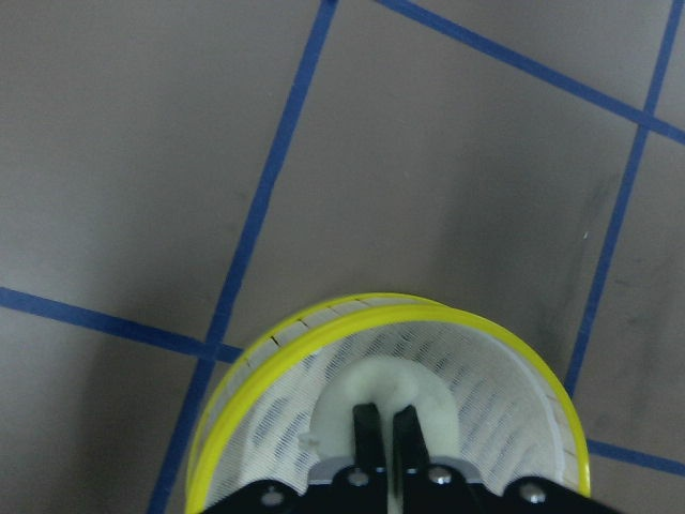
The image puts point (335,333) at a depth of 24.3 centimetres.
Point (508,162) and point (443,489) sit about 26.9 centimetres from each other.
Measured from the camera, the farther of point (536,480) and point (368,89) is point (368,89).
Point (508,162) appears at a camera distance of 33.5 centimetres.
